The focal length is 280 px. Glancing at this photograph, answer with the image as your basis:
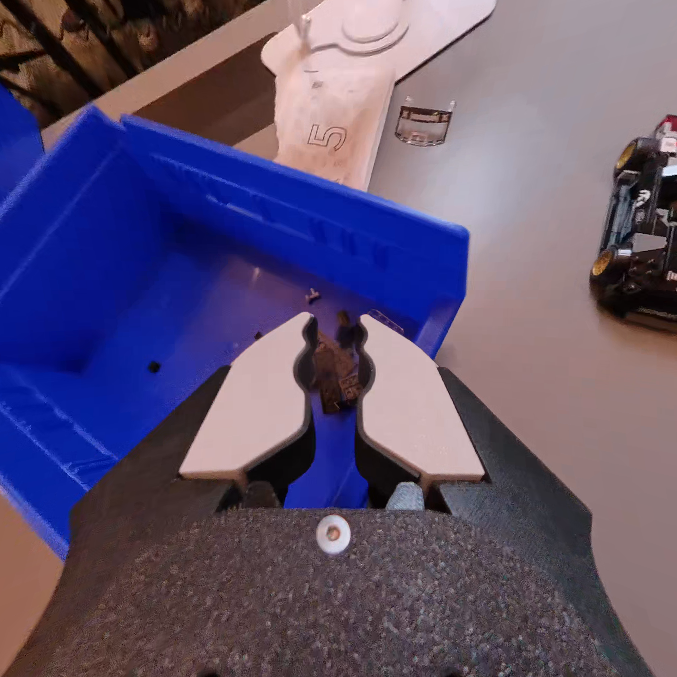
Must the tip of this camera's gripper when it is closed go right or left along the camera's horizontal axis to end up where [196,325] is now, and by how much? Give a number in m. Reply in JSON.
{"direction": "left", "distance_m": 0.129}

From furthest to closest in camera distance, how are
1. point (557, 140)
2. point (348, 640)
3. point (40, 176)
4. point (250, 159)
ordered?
point (557, 140), point (40, 176), point (250, 159), point (348, 640)

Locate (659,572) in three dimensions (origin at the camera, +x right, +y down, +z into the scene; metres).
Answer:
(0.187, 0.136, 0.165)

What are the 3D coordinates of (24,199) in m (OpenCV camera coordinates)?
(-0.217, -0.096, 0.196)

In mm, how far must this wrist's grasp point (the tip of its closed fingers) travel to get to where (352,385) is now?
87

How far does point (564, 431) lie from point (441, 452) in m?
0.182

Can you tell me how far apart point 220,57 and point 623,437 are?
0.561 metres

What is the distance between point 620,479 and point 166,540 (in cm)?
25.1

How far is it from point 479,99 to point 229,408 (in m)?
0.357

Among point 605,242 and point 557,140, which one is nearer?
point 605,242

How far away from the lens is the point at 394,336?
0.109m

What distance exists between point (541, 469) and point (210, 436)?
78 millimetres

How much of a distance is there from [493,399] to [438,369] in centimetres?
14.0

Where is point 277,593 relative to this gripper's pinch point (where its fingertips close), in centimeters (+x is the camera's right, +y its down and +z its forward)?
(-0.8, 4.7, -10.1)

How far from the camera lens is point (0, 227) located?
0.192m

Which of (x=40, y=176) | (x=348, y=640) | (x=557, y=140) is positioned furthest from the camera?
(x=557, y=140)

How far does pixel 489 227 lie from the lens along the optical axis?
0.239m

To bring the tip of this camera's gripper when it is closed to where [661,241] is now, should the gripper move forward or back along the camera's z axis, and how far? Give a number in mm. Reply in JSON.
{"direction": "forward", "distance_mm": 41}

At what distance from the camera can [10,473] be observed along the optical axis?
144mm

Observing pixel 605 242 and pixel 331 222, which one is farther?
pixel 605 242

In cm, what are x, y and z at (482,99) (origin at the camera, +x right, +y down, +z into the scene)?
(13.8, -22.9, 27.3)

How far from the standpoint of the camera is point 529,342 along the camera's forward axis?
0.210 meters

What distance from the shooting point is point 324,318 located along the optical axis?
0.241 metres

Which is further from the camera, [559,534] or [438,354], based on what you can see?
[438,354]

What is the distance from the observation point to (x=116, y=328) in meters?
0.273

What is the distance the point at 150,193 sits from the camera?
25.8cm

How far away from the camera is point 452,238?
13.7cm
